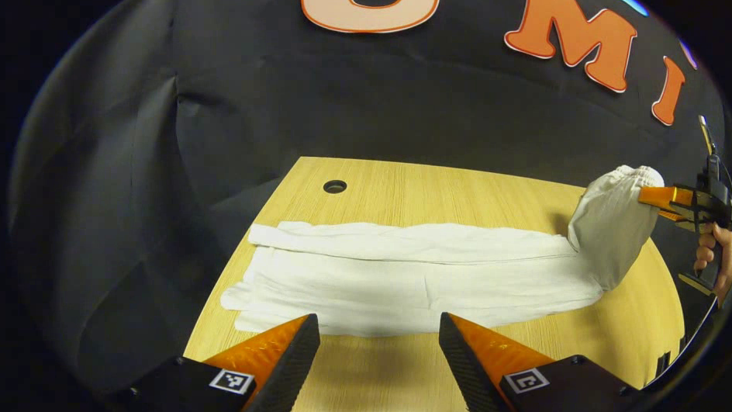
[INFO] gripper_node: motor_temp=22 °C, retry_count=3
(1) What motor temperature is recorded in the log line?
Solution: 22 °C
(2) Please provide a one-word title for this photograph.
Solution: Folding
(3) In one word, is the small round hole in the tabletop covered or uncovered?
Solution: Uncovered
(4) What is the depth value of the white trousers @ (416, 280), in m? Return JSON.
Solution: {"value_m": 0.33}
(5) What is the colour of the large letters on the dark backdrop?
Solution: Orange with pale edges
